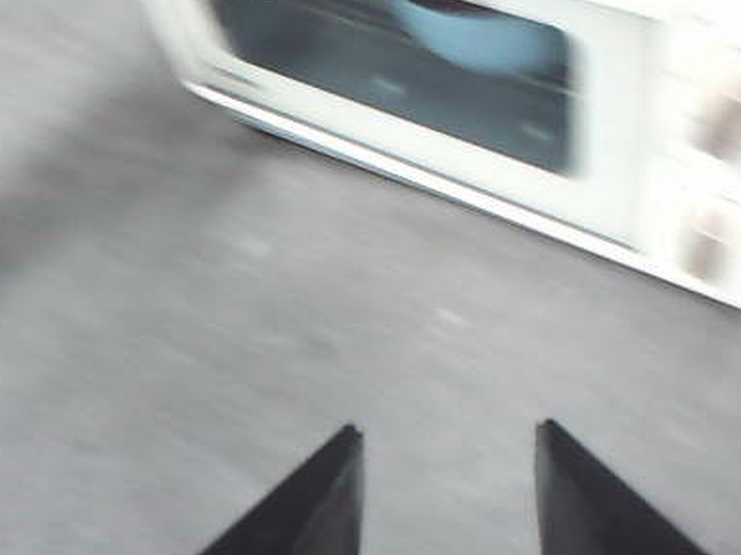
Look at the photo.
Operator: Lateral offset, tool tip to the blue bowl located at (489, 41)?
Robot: right: 1.9 cm
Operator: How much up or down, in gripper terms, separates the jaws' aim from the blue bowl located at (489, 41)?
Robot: up: 1.8 cm
